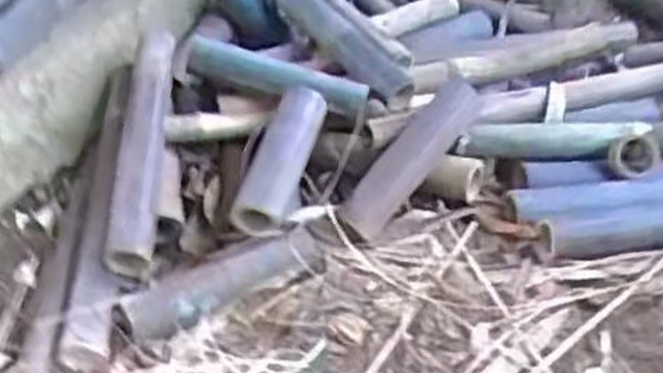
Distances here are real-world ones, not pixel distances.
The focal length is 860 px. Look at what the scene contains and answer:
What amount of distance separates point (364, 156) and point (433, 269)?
24.8cm

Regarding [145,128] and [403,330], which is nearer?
[403,330]

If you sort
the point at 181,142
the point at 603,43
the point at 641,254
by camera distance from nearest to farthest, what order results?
1. the point at 641,254
2. the point at 181,142
3. the point at 603,43

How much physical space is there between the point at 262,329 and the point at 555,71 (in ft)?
2.92

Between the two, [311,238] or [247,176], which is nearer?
[311,238]

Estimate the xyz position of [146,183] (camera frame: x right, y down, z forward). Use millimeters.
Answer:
(-304, -6, 1410)

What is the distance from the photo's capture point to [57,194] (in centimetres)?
146.8

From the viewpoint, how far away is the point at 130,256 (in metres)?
1.34

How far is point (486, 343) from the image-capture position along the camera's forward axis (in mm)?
1272

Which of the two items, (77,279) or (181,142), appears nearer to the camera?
(77,279)

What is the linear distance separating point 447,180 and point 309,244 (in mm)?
302

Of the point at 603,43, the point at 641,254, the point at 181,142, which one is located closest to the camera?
the point at 641,254

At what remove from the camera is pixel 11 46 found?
1410 millimetres

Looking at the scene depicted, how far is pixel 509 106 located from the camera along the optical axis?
5.495 ft

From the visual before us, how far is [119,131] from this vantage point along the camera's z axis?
1496mm

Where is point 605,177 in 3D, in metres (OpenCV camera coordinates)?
(0.489, -0.016, 1.550)

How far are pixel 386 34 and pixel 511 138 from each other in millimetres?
373

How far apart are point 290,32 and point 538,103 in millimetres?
516

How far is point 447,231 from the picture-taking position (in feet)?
4.84

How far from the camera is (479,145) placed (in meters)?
1.57

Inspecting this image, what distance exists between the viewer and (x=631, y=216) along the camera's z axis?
1.47 metres

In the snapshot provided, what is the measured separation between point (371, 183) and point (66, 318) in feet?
1.78

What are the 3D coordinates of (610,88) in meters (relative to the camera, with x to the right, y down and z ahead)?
(0.572, -0.201, 1.776)
